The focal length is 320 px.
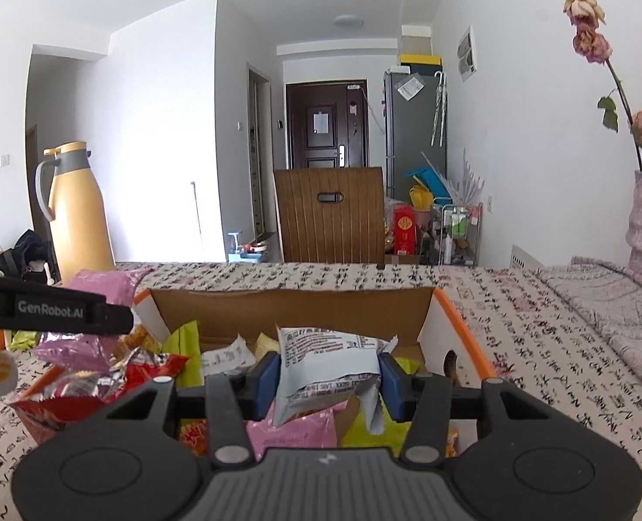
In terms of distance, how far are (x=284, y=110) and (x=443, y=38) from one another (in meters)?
2.58

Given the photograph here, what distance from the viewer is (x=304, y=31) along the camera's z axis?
133.21 inches

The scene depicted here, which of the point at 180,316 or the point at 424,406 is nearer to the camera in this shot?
the point at 424,406

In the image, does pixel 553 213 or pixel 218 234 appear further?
pixel 218 234

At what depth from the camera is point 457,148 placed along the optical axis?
229.2 cm

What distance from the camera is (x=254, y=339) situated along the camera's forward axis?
337 millimetres

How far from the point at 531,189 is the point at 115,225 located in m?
3.47

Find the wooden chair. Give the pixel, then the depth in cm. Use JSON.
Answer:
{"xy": [330, 215], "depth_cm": 111.5}

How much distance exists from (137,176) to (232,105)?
1.12 m

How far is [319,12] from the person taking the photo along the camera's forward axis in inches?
111.34

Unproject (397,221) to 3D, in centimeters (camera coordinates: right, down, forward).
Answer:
(43.3, -22.7, 179.9)

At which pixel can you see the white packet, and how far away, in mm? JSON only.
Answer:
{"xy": [327, 371], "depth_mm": 124}

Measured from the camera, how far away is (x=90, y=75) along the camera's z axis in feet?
7.77

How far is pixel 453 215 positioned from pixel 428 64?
5.859 feet

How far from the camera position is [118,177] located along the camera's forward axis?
8.814 ft

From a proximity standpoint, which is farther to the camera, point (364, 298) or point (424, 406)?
point (364, 298)

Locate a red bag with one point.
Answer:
[93,389]

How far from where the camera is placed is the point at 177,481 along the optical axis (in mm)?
42

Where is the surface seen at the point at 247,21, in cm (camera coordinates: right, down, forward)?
(-82.0, -264.4, 277.3)

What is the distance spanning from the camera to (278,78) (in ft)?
13.24
